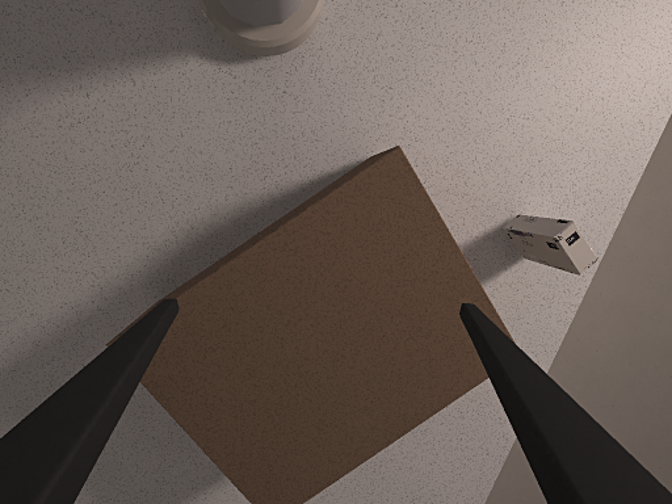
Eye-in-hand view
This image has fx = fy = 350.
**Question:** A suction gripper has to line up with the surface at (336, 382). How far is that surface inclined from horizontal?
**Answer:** 0 deg

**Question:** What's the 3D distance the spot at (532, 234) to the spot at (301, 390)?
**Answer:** 203 millimeters

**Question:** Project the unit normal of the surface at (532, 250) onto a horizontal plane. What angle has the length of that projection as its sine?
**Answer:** 90 deg

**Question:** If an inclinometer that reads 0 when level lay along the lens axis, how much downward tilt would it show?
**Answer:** 78 deg

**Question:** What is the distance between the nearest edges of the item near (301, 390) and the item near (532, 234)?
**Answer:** 65 millimeters

